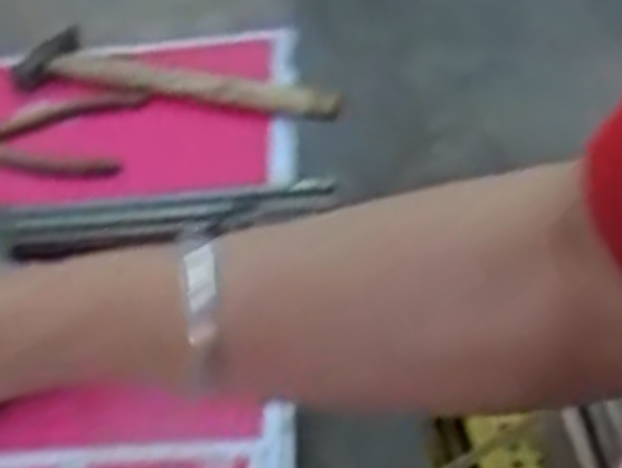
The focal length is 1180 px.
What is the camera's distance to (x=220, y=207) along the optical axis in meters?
0.675

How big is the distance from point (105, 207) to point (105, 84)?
19.0 cm

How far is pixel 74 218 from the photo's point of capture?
0.672m

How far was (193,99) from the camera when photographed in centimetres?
81.7

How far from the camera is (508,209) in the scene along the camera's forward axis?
423 millimetres

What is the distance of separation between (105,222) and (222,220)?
6.7 centimetres

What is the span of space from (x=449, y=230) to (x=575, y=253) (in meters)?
0.044

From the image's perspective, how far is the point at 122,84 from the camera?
83.5 centimetres

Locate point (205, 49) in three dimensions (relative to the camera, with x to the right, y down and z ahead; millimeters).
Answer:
(-80, -140, 893)

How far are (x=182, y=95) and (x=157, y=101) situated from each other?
1.8 centimetres

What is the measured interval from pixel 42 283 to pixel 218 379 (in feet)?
0.239

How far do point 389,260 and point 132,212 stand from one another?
0.908 ft

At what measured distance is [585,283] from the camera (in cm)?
40.0

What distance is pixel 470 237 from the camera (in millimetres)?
420

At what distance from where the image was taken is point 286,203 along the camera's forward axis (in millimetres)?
677

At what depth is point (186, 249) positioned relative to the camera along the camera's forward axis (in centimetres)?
43.9

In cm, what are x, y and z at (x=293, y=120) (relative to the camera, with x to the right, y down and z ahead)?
(-1.2, -7.4, 77.2)

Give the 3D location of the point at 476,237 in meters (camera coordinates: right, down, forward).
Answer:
(0.058, 0.001, 0.419)
